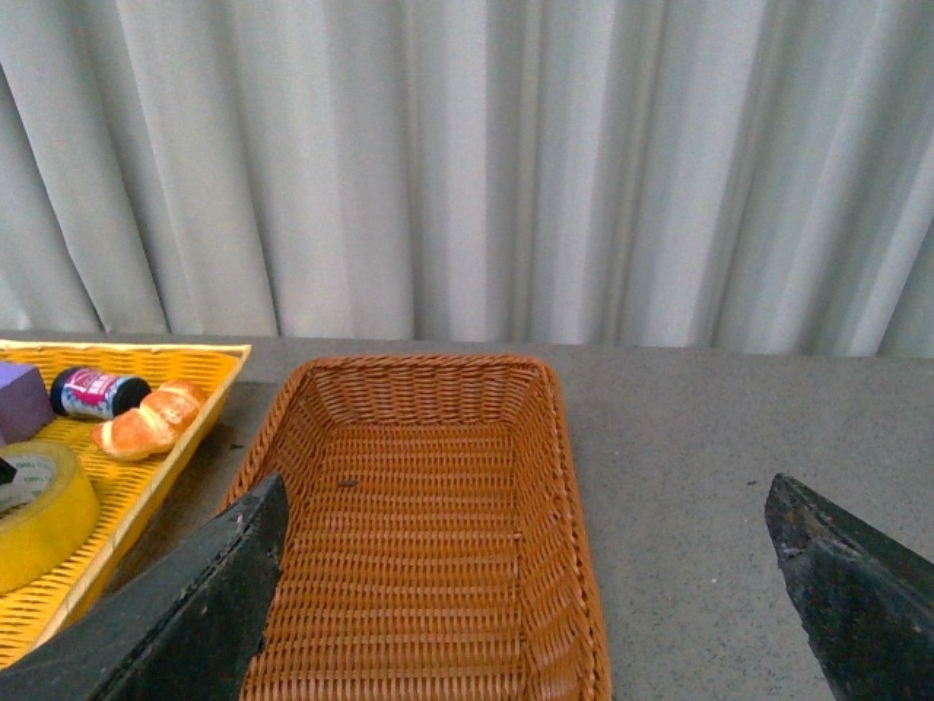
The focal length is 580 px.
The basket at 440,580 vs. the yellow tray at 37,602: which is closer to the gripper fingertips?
the basket
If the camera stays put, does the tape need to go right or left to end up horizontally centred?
right
